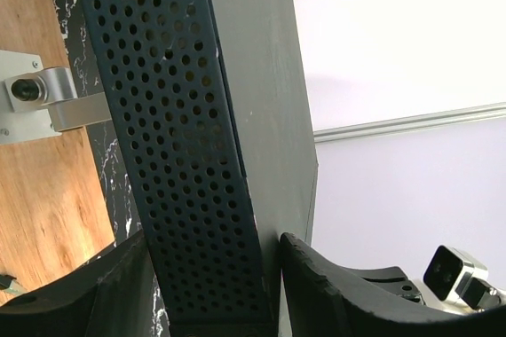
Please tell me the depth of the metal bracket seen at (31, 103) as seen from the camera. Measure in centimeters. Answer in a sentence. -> The distance between the lens and the metal bracket seen at (31, 103) is 37.3 cm.
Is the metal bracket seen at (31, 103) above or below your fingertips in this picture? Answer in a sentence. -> In the picture, the metal bracket seen at (31, 103) is above the fingertips.
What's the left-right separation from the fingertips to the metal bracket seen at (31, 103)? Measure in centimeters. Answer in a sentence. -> The sideways correction needed to align the end effector with the metal bracket seen at (31, 103) is 20.8 cm to the left.
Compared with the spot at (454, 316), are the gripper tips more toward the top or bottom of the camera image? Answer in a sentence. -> The gripper tips are closer to the top edge than the spot at (454, 316).
